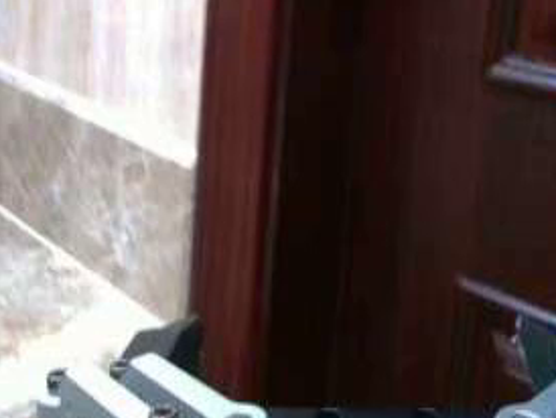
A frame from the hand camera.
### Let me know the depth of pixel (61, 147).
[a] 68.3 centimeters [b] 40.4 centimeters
[a]

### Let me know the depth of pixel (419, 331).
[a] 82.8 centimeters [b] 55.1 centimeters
[b]

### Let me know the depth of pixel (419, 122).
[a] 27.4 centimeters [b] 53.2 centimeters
[b]

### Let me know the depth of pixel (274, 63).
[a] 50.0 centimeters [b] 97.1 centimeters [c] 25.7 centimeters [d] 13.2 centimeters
[a]

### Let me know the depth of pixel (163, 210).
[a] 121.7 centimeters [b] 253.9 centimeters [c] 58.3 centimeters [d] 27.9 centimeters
[c]

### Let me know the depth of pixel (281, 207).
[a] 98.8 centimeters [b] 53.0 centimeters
[b]

